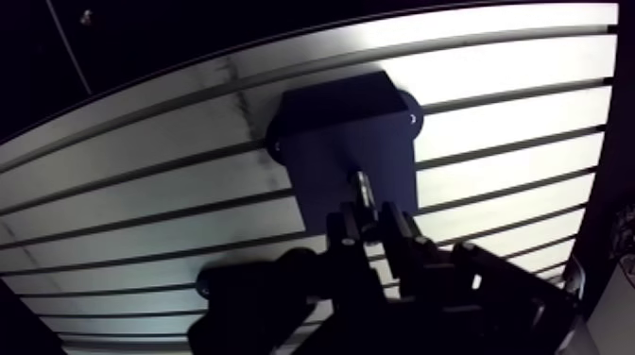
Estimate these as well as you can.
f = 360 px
pixel (325,89) camera distance - 23.7 cm
greater camera distance (the table at (510,67), the dark block at (326,142)) - the table
the silver metal bolt at (362,187) distance from lens - 19.1 cm
camera depth of pixel (519,229) - 33.6 cm
camera range to pixel (59,123) - 25.9 cm
